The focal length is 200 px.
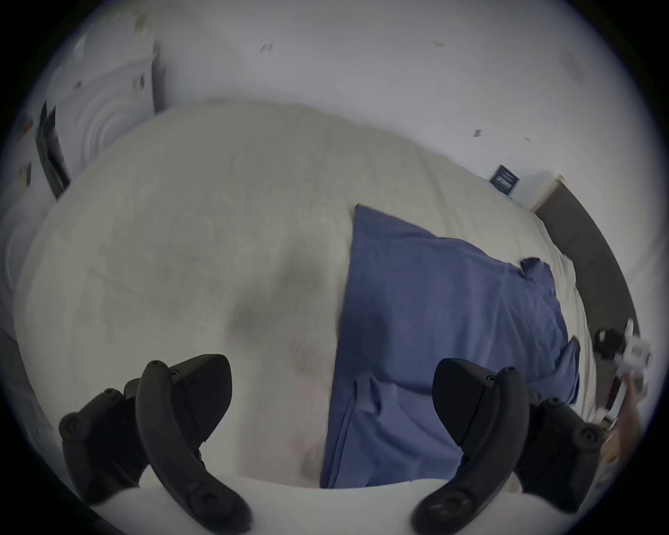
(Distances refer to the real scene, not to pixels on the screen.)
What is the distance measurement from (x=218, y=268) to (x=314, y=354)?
0.434 feet

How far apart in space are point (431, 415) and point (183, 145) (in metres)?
0.619

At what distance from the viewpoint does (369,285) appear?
0.216 meters

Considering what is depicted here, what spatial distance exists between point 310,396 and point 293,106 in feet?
2.684

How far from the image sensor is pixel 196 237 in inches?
7.78

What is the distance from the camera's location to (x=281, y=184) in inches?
10.89

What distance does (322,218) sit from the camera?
0.257 meters

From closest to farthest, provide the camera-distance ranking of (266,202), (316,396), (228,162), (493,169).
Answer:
(316,396), (266,202), (228,162), (493,169)

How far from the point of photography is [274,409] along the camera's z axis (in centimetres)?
13.4

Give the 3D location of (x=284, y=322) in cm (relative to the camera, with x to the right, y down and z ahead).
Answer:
(-4.7, 5.1, 17.7)

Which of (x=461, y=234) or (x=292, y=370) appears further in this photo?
(x=461, y=234)

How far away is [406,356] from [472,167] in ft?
3.325

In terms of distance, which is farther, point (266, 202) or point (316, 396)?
point (266, 202)

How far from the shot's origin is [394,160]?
43.9 centimetres

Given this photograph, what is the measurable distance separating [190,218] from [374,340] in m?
0.265

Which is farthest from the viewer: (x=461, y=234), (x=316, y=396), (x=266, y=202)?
(x=461, y=234)

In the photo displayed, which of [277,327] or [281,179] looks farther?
[281,179]

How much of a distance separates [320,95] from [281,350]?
0.903 metres

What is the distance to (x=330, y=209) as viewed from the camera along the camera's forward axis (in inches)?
10.62

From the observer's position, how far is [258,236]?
0.219 metres

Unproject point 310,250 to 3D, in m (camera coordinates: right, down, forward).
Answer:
(-0.028, -0.020, 0.226)

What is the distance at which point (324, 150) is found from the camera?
37.4 centimetres

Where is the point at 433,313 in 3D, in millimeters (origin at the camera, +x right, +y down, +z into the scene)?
(118, 54, 214)
